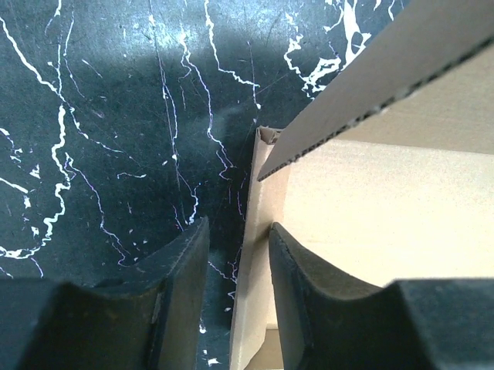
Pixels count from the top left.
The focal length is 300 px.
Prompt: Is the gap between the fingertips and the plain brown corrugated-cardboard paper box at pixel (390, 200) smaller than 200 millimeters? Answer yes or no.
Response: Yes.

